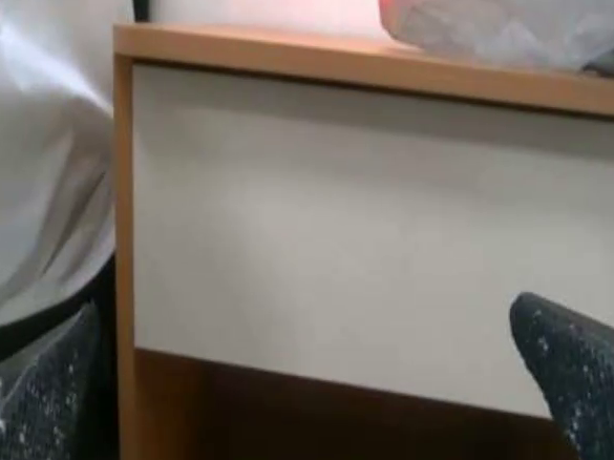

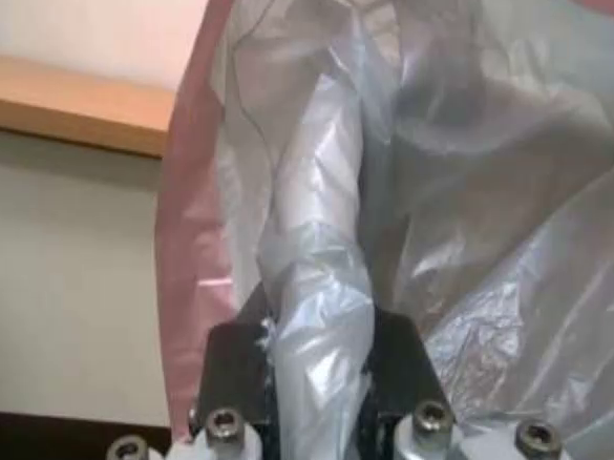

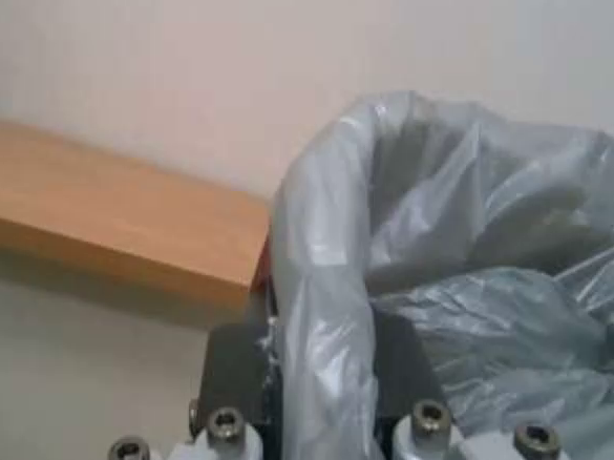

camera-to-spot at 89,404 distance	314 mm.
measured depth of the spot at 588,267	195 mm.
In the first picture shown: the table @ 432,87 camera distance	300 mm.
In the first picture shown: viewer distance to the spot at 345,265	339 mm.
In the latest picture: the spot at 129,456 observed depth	91 mm.
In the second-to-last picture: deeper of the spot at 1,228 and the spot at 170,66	The spot at 170,66.
